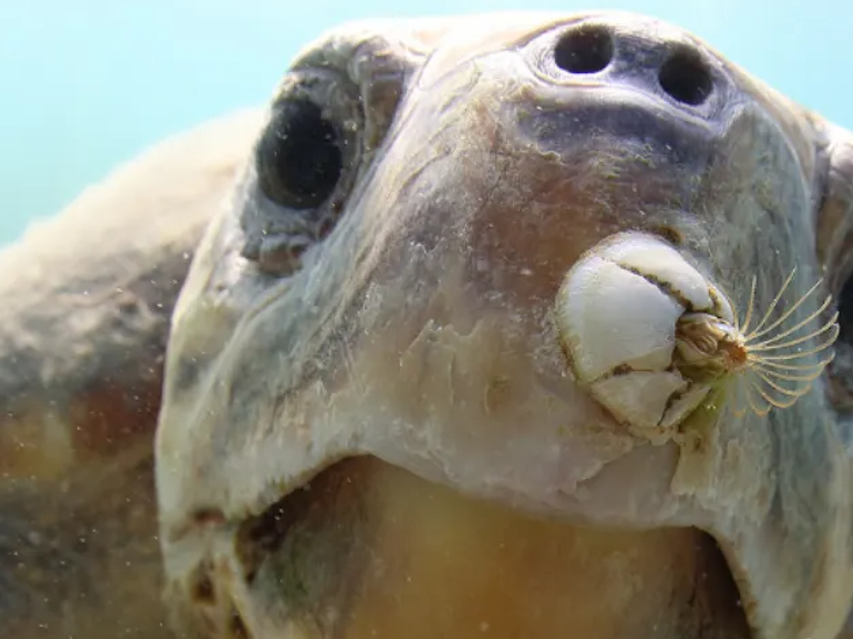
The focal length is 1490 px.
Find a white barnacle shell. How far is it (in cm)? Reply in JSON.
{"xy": [630, 324], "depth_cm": 30.6}
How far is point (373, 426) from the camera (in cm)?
34.6
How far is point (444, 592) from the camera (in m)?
0.35
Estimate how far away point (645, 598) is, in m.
0.36
